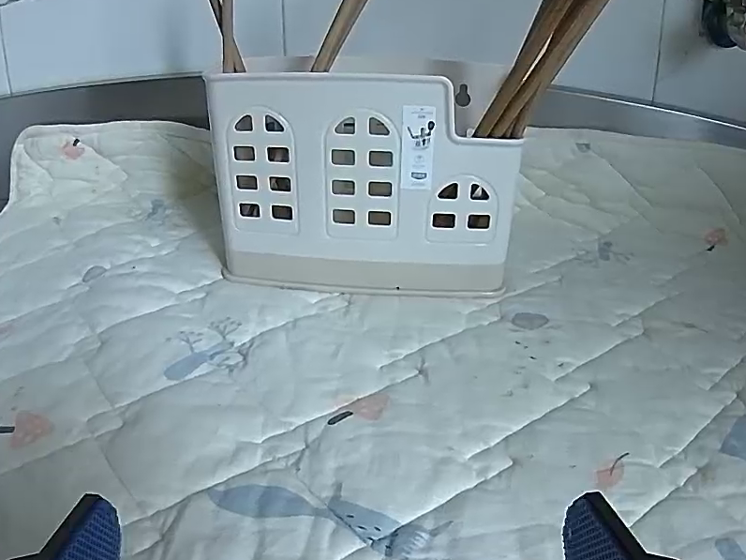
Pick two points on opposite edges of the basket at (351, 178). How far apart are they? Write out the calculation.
True size ≈ 18.6 cm
Edges: (216, 174), (516, 178)
Size in the image = √((516 − 216)² + (178 − 174)²) = 300 px
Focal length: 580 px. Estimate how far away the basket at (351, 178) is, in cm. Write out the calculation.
Depth = focal length × true size ÷ size in the image = 580 × 18.6 ÷ 300 = 36.0 cm
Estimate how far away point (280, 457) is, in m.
0.260
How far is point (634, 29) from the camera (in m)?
0.390
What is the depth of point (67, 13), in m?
0.472
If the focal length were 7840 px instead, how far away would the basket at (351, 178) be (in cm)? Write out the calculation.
Depth = focal length × true size ÷ size in the image = 7840 × 18.6 ÷ 300 = 486.1 cm
